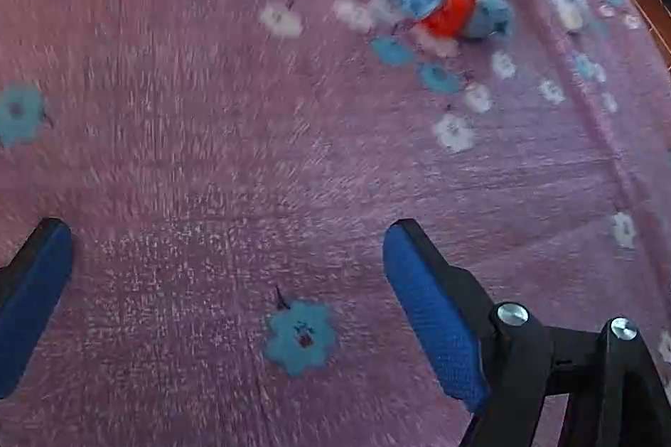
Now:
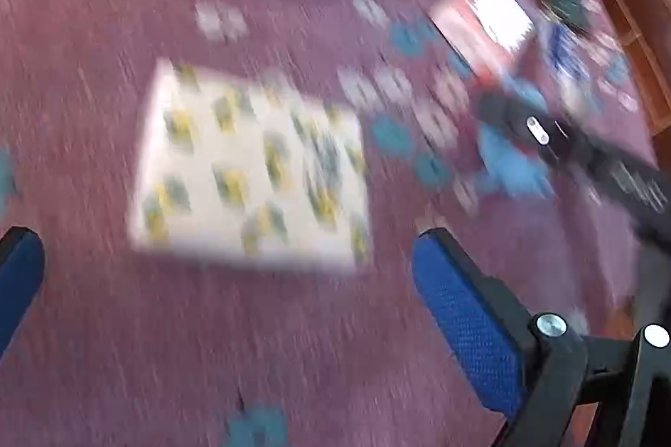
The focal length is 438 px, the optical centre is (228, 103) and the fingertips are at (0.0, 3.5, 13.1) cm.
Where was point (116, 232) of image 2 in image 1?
[143, 144]
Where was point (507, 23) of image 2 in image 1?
out of view
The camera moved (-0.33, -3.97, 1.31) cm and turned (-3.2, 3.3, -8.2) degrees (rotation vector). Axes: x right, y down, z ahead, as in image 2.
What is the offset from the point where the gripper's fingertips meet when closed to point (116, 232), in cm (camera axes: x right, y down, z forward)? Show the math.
Same point in image 1: (143, 144)
Lens distortion: small
With the camera's turn undone = (143, 144) rotated by (3.2, -3.3, 8.2) degrees = (114, 105)
Disparity in y = 105 - 232 = -127 px
Pixels from centre = 105 - 103 = 2 px
Depth = (focal length * move down - pixels from centre * move ahead) / disparity = (438 * (-3.97) - 2 * 1.31) / (-127) = (-1738.86 - 2.62) / (-127) = -1741.48 / (-127) = 13.7 cm
Right of the camera: about -3.7 cm
Down from the camera: about 4.3 cm
From the fingertips = (right, down, depth) - fingertips = (-3.7, 4.3, 13.7) - (0.0, 3.5, 13.1) = (-3.7, 0.8, 0.6) cm
If I closed now, would that point be between the fingertips? maybe
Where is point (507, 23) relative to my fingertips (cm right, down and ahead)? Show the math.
Same point in image 1: out of view, so can't triangulate
Depth: about 23.4 cm
Right of the camera: about 17.7 cm
Down from the camera: about -5.0 cm
From the fingertips = (right, down, depth) - fingertips = (17.7, -5.0, 23.4) - (0.0, 3.5, 13.1) = (17.7, -8.5, 10.3) cm
If I closed now, would that point be between the fingertips? no
